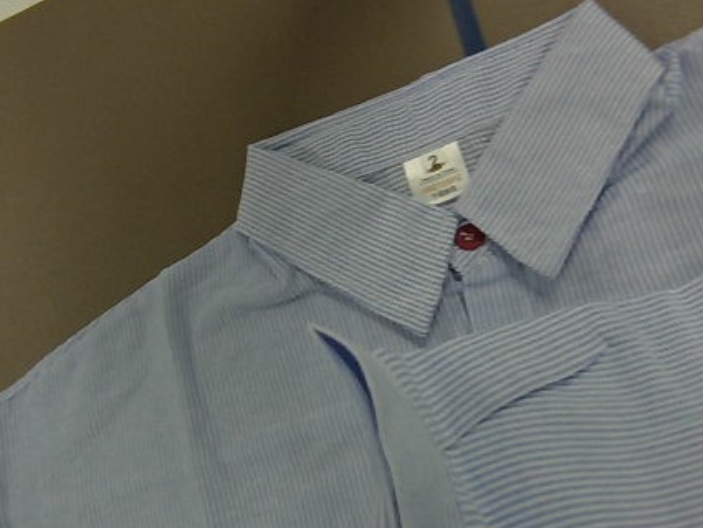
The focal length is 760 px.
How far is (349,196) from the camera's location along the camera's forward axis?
35.3 centimetres

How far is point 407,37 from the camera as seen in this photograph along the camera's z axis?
0.375 metres

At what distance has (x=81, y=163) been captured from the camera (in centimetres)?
41.9

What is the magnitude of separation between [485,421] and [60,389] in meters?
0.216

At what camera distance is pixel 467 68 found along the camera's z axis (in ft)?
1.168

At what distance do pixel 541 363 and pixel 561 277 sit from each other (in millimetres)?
38

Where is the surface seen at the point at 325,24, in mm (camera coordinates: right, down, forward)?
(-14, -121, 393)

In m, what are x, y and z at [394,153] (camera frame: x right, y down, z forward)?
(0.019, -0.050, 0.352)

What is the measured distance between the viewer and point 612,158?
0.316m

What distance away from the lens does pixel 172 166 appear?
397 mm

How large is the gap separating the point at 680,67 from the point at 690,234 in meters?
0.070

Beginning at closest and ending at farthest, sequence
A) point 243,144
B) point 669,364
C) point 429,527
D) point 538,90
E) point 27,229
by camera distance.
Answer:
point 429,527 < point 669,364 < point 538,90 < point 243,144 < point 27,229

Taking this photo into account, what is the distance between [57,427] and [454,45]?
0.266 meters

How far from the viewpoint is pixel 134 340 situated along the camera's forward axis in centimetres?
37.1

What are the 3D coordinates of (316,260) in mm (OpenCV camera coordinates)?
(-16, -1, 351)

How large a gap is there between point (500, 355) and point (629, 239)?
6.8cm

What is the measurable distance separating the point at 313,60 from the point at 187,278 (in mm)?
126

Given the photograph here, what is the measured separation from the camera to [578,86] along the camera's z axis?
0.333 metres

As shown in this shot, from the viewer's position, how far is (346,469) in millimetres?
312

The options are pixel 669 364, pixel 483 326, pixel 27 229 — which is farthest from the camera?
pixel 27 229

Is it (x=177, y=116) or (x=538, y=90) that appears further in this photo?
(x=177, y=116)

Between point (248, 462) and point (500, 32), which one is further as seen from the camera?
point (500, 32)

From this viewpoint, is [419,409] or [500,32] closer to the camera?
[419,409]
